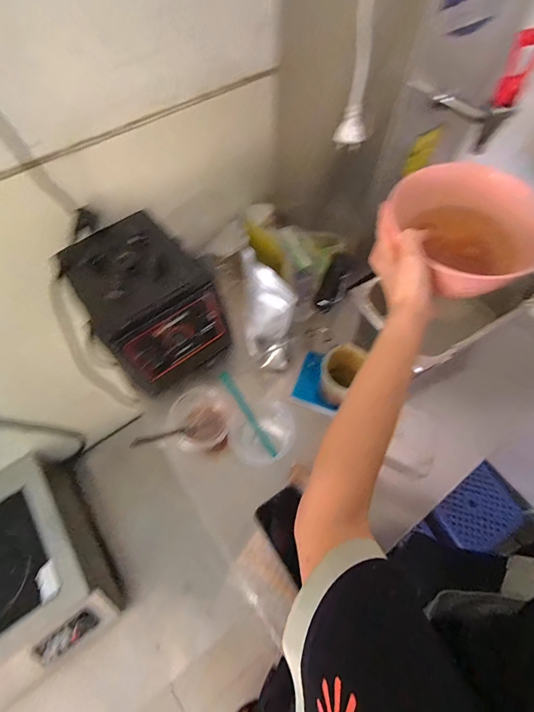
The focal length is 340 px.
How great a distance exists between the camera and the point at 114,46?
1.577 ft

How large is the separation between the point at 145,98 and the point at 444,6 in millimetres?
425

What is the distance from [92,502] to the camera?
42.62 inches

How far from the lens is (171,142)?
59.6cm

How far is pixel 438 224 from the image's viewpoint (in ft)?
1.389

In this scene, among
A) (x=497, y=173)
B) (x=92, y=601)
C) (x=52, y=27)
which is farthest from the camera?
(x=92, y=601)

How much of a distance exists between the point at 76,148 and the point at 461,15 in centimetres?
51.4

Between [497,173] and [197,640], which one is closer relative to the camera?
[497,173]

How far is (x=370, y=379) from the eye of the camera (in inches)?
12.64

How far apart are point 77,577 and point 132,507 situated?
0.270 meters

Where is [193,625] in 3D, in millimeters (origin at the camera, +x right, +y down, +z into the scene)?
(-223, 820, 1033)

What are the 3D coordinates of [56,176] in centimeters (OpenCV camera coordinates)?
(-31.6, -26.9, 50.9)

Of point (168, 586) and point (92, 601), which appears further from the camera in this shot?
point (168, 586)

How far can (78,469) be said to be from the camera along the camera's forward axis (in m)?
1.118

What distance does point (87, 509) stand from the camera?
3.469 feet

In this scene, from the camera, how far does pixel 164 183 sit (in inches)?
24.62

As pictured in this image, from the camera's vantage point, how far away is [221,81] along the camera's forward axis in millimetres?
557

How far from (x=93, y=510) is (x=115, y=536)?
0.108 m

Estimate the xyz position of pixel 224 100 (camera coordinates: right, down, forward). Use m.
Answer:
(-0.073, -0.441, 0.586)

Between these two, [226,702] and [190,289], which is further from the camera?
[226,702]

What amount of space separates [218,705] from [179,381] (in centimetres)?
107.1

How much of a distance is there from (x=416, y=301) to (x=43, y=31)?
572mm

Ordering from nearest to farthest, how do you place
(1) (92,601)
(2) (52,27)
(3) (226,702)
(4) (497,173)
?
(4) (497,173) → (2) (52,27) → (1) (92,601) → (3) (226,702)
